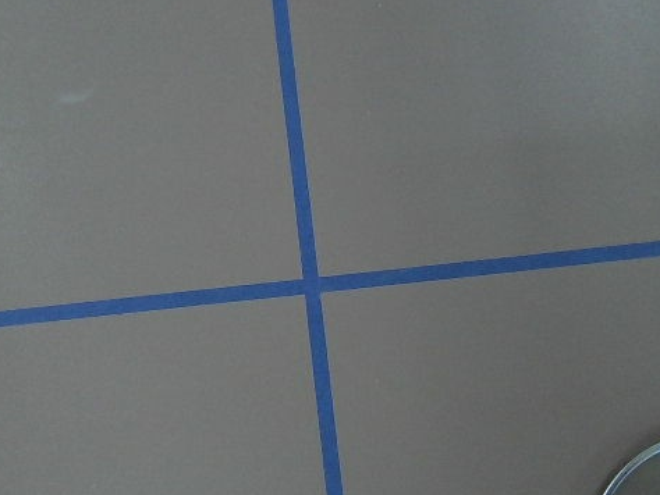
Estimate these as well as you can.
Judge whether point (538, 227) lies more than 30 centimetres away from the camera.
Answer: Yes
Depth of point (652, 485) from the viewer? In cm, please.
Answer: Looking through the camera, point (652, 485) is about 39.3 centimetres away.
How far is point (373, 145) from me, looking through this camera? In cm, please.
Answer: Point (373, 145) sits 42.9 centimetres from the camera.
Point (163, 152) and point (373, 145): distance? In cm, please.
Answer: The 3D distance between point (163, 152) and point (373, 145) comes to 13.8 centimetres.
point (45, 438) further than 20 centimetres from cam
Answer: Yes
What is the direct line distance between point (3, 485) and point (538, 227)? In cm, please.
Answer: Straight-line distance, point (3, 485) to point (538, 227): 37.4 centimetres.
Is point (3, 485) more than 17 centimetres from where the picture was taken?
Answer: Yes
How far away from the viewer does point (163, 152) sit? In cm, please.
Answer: From where the picture was taken, point (163, 152) is about 42.6 centimetres away.
